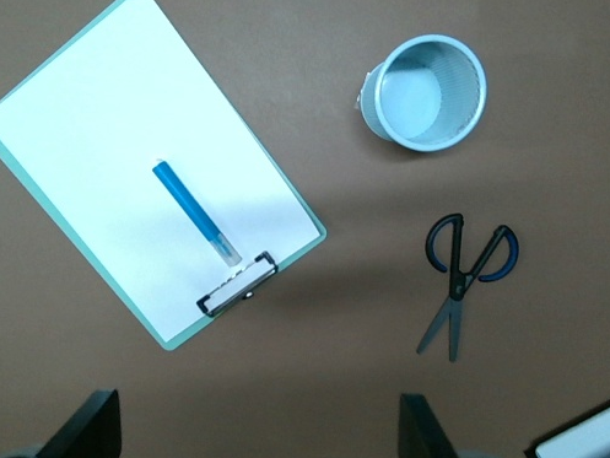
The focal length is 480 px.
Prompt: Does a forward move of 0.2 metres leave the gripper's fingertips short of the clipboard at column 124, row 101? (Y/N)
Response: Y.

Prompt: Relative to the blue marker at column 162, row 170, how far left/right, up/down and forward/back is the clipboard at column 124, row 101, using the camera's directions? Answer in m. Use signs: + is right and up and forward.
Response: (-0.038, 0.069, -0.001)

